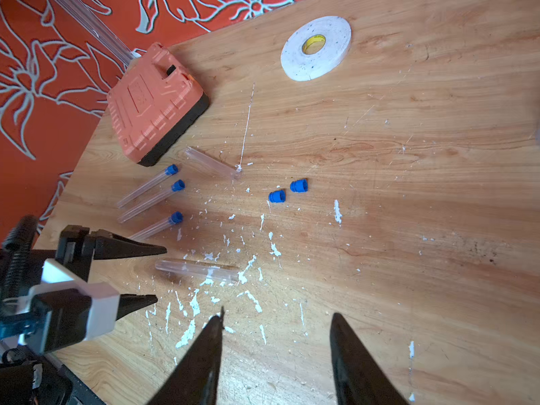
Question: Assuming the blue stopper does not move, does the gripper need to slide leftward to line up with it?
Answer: Nope.

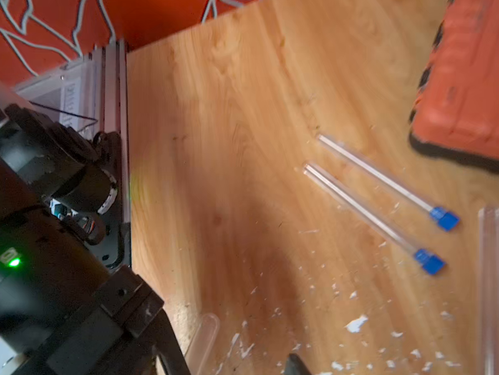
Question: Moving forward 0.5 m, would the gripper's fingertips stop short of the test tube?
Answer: Nope.

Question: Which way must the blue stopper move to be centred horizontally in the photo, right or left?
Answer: Left.

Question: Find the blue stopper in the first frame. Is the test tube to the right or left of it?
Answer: Left.

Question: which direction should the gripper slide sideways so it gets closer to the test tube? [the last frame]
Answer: Right.

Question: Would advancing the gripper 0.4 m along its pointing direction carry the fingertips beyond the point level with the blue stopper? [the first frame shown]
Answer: Yep.

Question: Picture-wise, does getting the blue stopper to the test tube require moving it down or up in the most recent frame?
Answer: Up.

